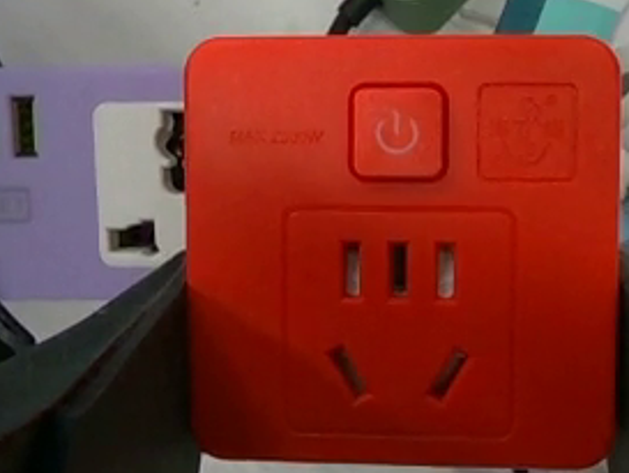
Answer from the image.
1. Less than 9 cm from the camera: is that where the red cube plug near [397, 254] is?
no
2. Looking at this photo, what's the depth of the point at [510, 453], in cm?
12.1 cm from the camera.
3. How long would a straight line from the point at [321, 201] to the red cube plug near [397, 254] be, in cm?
I get 1.2 cm.
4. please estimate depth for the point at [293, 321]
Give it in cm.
Looks like 12.3 cm.
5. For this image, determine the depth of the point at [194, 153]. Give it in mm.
It's about 124 mm away.
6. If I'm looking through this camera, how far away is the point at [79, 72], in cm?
Roughly 18.6 cm from the viewpoint.
